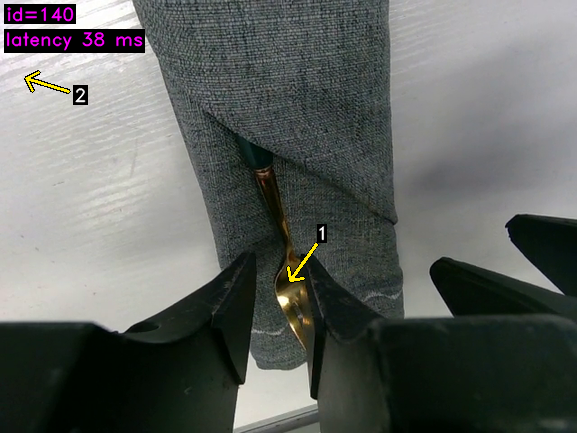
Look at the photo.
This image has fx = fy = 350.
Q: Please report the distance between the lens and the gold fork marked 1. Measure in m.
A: Around 0.170 meters.
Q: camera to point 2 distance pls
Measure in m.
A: Depth: 0.131 meters.
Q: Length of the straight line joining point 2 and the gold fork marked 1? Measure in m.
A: About 0.135 meters, straight-line.
